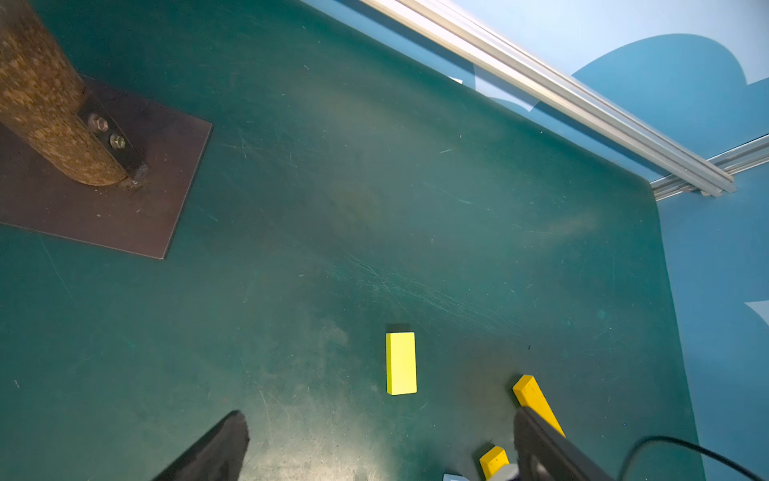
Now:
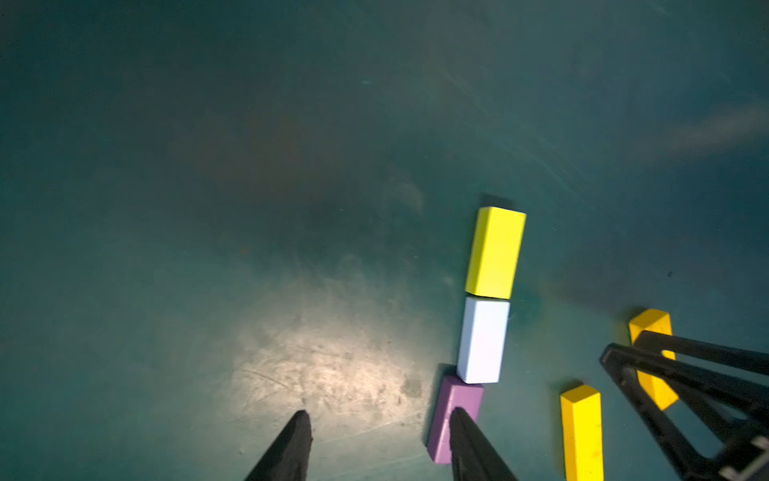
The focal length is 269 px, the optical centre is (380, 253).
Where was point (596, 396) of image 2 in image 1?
[502, 453]
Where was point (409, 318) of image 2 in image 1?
[349, 423]
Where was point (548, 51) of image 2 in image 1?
[409, 233]
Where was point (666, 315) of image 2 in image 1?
[532, 378]
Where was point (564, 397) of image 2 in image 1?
[481, 461]
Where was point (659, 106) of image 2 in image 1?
[483, 247]
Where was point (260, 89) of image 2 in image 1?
[237, 292]
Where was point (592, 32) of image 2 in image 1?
[431, 219]
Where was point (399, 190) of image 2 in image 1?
[331, 333]
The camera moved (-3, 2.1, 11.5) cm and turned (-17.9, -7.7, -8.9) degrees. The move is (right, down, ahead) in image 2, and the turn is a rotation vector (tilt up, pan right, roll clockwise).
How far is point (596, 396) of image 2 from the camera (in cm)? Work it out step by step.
In image 1: (502, 453)
Lens distortion: small, but non-square pixels can throw off triangulation
Depth ≈ 23.5 cm
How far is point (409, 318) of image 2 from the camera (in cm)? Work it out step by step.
In image 1: (349, 423)
Lens distortion: small, but non-square pixels can throw off triangulation
Depth ≈ 19.6 cm
